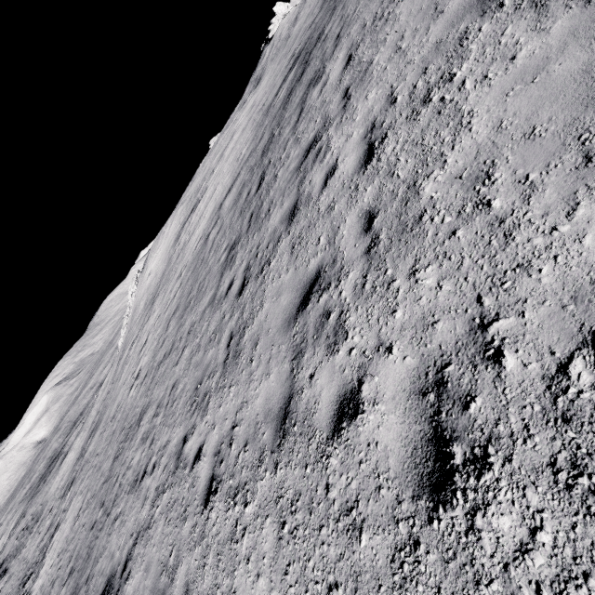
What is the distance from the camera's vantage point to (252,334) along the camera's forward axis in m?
5.70

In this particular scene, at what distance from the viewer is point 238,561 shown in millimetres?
3545

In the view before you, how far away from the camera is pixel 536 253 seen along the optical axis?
2092 mm

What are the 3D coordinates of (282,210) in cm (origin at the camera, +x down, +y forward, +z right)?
(-202, 690, -36)

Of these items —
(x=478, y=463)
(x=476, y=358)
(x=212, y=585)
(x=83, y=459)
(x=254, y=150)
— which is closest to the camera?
(x=478, y=463)

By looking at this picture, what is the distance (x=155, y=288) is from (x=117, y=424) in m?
13.2

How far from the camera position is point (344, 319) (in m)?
3.57

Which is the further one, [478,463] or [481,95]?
[481,95]

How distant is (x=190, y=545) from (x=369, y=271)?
5058 mm

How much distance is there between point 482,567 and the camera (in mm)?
1721

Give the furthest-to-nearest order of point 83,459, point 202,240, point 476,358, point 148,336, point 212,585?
point 83,459 > point 148,336 > point 202,240 > point 212,585 > point 476,358

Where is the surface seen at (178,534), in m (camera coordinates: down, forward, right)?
(4.11, 5.16, -2.06)

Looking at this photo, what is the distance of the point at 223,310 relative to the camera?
7824 millimetres

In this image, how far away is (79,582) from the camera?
32.9 ft

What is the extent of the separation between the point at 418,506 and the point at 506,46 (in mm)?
4328

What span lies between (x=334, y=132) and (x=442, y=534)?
20.9 ft

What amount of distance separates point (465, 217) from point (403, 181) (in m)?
1.15

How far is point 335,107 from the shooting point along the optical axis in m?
6.54

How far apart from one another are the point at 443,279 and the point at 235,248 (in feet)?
24.2

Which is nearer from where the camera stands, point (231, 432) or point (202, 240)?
point (231, 432)

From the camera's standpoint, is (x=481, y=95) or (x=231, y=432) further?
(x=231, y=432)

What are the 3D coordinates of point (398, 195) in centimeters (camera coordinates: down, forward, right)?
(-123, 359, 122)

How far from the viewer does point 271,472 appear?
12.0 ft
